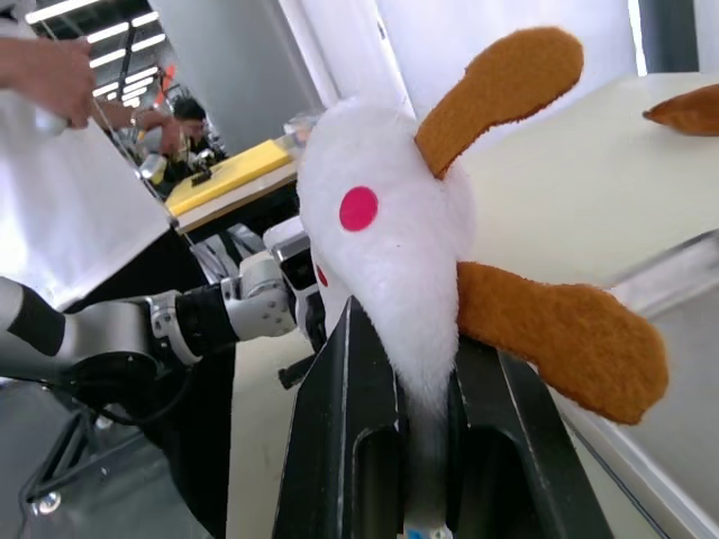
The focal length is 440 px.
**Question:** Work out how far the point at [120, 413] is from the camera's viewpoint.
**Answer:** 387 millimetres.

**Question:** How far is the point at [134, 229] from me, looking through this camera?
**Answer:** 830 millimetres.

**Question:** What's the depth to the point at [366, 186]?
**Answer:** 84 millimetres.

**Question:** Say the depth of the point at [278, 319].
**Answer:** 391 millimetres.

**Question:** Depth to the point at [92, 336], please.
**Answer:** 347 millimetres.

**Question:** Report the depth value at the point at [534, 345].
**Answer:** 61 millimetres.

**Question:** what depth is the point at [427, 514] at
**Answer:** 64 millimetres.

